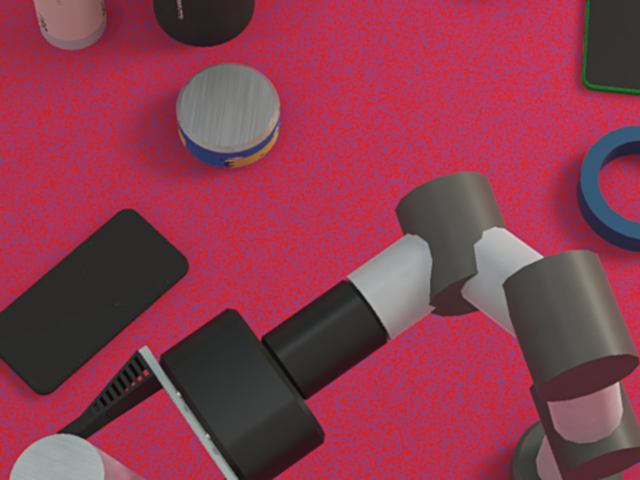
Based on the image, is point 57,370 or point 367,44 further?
point 367,44

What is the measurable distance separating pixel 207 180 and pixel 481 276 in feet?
1.453

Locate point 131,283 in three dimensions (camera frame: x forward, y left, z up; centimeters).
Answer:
(139.9, 15.0, -3.5)

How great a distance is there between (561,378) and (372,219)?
446 millimetres

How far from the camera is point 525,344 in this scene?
102.6cm

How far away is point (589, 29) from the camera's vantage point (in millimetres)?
1508

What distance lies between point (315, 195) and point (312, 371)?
1.306 feet

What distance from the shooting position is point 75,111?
1475mm

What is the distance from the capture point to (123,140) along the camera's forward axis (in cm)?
146.4

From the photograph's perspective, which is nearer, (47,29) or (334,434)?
(334,434)

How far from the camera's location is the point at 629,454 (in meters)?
1.202

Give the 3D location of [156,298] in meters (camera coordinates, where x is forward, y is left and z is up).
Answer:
(1.396, 0.130, -0.046)

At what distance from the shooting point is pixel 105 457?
1034 millimetres

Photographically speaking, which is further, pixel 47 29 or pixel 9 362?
pixel 47 29

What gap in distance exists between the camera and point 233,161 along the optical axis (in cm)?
143.9

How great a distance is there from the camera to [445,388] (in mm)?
1373

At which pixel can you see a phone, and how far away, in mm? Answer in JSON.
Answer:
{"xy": [87, 300], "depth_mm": 1392}

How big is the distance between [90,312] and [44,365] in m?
0.056
